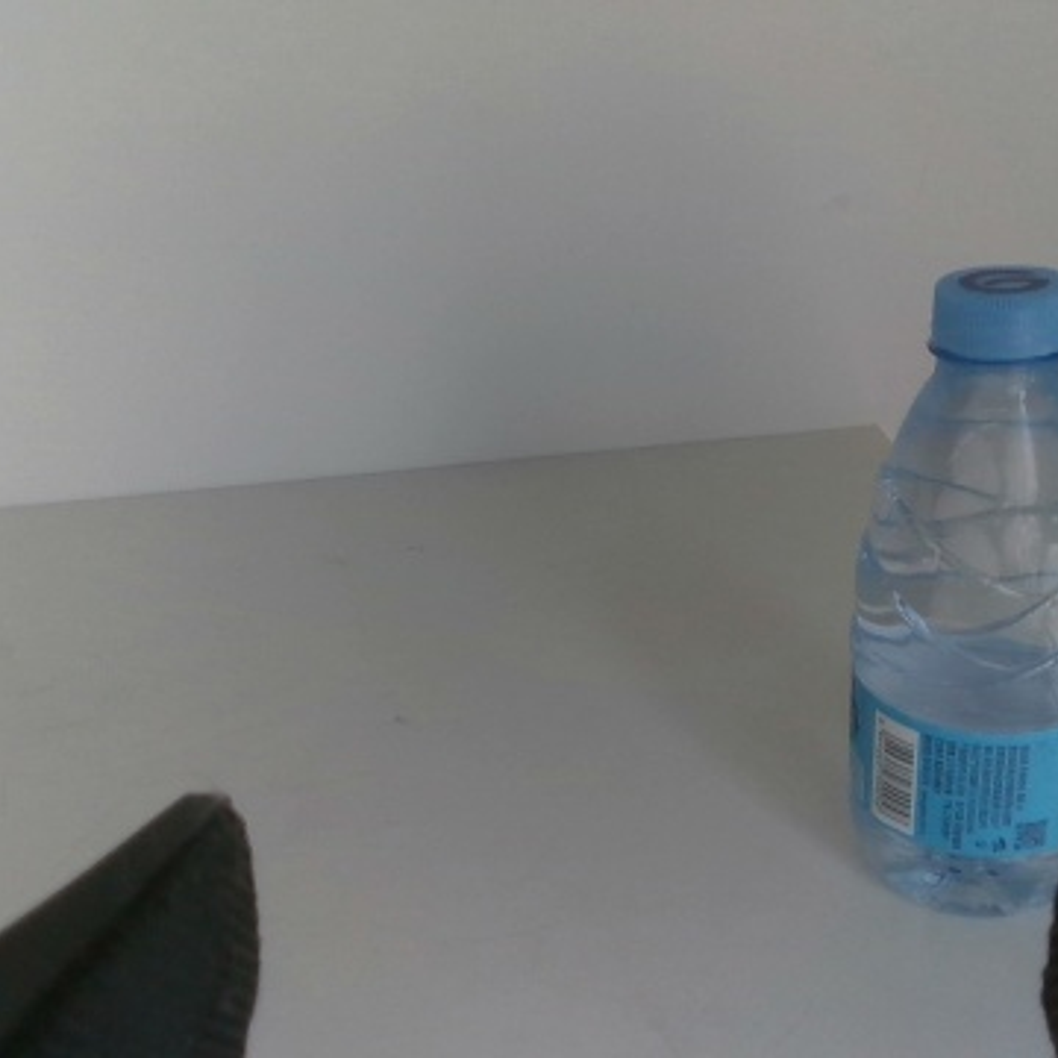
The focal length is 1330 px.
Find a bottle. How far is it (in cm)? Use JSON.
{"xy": [988, 583], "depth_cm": 31.5}
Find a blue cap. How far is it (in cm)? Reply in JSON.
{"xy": [1003, 304], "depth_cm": 29.9}
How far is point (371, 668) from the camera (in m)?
0.478
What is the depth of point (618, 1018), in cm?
32.4
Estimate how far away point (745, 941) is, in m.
0.346
